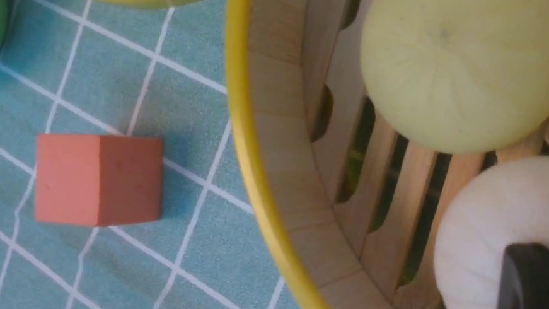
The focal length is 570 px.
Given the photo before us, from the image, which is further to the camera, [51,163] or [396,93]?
[51,163]

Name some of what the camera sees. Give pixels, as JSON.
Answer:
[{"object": "white bun", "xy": [507, 215]}]

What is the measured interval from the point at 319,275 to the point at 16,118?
9.16 inches

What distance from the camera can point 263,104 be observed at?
16.6cm

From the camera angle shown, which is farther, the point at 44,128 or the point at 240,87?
the point at 44,128

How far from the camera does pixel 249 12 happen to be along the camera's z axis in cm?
16.3

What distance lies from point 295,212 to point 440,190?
0.04m

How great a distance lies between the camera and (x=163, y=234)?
26.8 centimetres

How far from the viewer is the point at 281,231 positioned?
153 mm

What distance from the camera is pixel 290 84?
17.9cm

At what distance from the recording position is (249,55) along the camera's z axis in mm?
163

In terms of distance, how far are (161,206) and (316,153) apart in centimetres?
11.0

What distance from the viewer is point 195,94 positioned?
260 mm

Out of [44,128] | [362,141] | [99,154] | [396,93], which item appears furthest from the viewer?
[44,128]

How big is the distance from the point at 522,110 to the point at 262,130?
7.0cm

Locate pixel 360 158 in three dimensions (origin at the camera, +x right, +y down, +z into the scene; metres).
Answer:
(0.027, 0.001, 0.180)

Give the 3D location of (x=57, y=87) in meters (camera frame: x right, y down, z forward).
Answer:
(-0.111, -0.035, 0.308)

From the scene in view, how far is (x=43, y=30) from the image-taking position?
1.031ft
